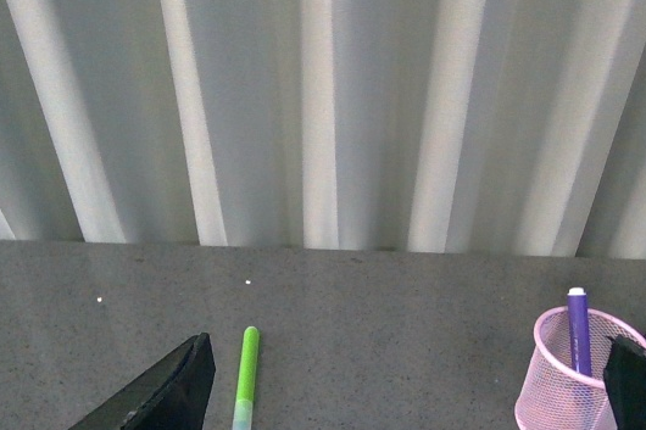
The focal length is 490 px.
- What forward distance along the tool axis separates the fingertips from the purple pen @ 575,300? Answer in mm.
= 246
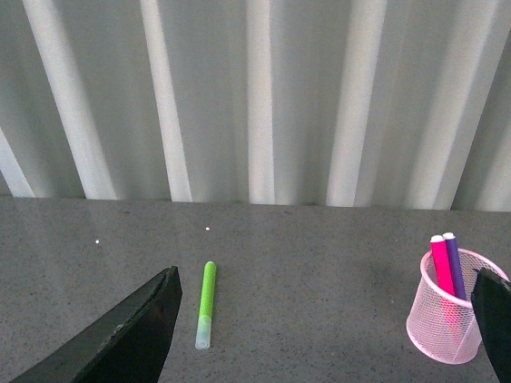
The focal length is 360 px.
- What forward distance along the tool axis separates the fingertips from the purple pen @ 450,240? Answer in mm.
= 241
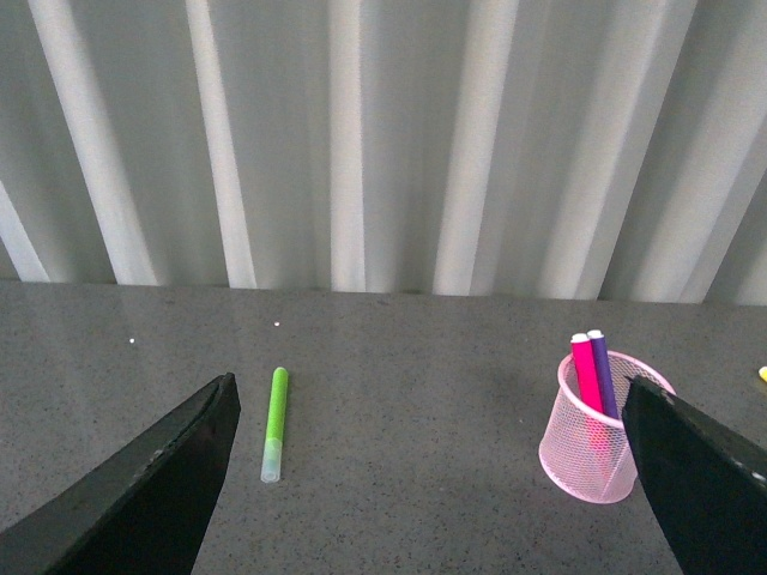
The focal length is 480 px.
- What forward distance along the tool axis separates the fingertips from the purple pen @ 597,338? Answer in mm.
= 240
